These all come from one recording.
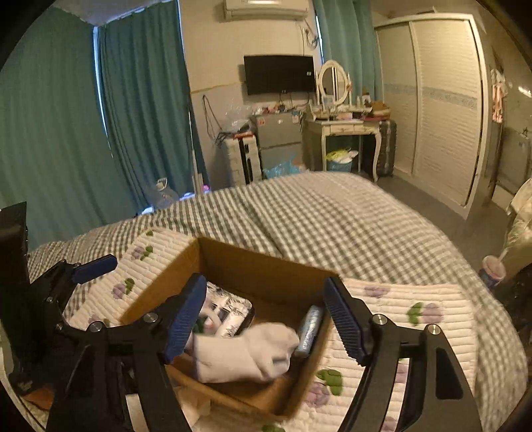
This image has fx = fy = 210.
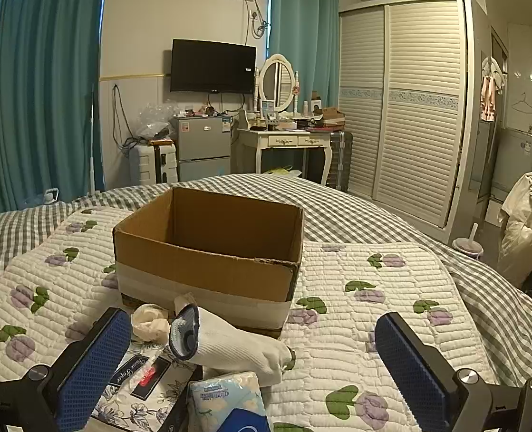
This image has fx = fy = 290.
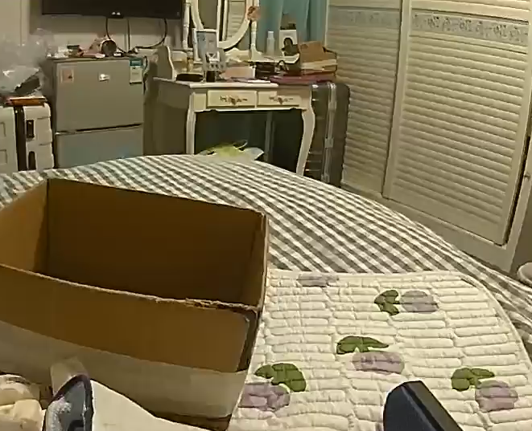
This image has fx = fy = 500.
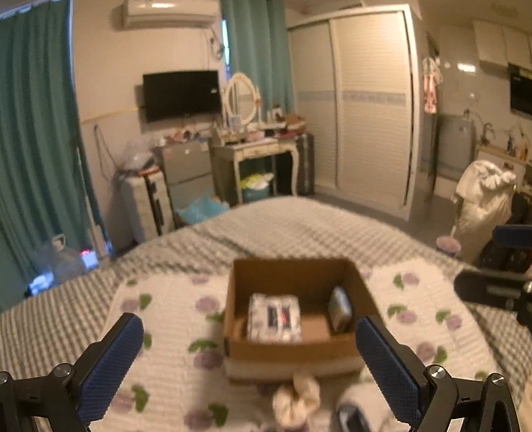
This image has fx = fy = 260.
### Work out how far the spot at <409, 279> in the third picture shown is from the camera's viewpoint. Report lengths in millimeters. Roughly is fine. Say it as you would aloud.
five hundred sixty-nine millimetres

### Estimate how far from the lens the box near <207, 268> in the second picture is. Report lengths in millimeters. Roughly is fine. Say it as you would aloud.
three hundred millimetres

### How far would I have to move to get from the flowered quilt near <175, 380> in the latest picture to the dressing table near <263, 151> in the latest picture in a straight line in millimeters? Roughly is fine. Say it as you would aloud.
two thousand one hundred twenty millimetres

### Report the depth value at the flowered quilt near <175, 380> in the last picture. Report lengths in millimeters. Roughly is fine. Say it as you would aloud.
three hundred twenty-three millimetres

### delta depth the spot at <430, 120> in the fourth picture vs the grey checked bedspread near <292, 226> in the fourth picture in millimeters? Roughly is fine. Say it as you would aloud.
one thousand four hundred forty-seven millimetres

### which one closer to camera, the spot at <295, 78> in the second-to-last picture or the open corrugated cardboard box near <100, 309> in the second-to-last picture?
the open corrugated cardboard box near <100, 309> in the second-to-last picture

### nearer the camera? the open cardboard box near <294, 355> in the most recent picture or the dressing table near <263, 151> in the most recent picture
the open cardboard box

